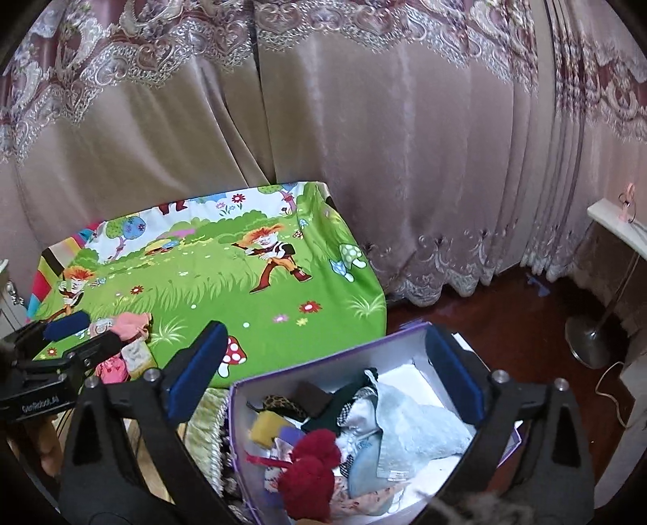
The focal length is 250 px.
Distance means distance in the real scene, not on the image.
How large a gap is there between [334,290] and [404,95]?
0.57 metres

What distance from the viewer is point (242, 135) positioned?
64.8cm

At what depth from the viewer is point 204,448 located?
166mm

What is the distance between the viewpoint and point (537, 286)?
1.24 meters

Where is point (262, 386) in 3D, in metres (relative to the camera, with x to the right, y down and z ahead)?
(-0.086, 0.180, 0.289)

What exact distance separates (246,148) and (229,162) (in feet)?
0.23

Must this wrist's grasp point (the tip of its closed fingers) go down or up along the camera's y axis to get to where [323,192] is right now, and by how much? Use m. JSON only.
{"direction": "up", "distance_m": 0.167}

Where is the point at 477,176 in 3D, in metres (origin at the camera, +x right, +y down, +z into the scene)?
(0.532, -0.264, 0.737)

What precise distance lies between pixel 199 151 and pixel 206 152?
0.072 feet

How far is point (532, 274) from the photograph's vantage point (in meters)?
1.32

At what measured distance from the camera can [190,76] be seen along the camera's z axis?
0.46 meters

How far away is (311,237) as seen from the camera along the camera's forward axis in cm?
56.2

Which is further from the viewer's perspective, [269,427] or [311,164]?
[311,164]

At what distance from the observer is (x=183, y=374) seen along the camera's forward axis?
0.07 metres

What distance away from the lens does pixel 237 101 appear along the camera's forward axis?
57.1 centimetres

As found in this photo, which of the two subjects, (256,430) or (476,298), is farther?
(476,298)

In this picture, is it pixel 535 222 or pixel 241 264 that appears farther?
pixel 535 222

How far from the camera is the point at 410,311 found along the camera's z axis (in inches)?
45.37

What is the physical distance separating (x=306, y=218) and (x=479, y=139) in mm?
636

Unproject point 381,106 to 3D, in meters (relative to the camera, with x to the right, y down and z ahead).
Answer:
(0.152, -0.401, 0.597)

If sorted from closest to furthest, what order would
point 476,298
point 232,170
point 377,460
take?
point 377,460 → point 232,170 → point 476,298

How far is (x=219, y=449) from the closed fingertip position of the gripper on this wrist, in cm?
21.4

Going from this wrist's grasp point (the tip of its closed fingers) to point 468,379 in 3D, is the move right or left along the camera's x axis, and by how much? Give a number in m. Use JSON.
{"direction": "right", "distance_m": 0.048}

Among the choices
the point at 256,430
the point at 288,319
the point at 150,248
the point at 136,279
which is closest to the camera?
the point at 256,430

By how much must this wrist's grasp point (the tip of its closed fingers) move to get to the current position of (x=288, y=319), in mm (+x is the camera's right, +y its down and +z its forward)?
(-62, 71, 249)

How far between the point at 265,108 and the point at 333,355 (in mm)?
635

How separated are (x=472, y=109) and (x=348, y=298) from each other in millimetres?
711
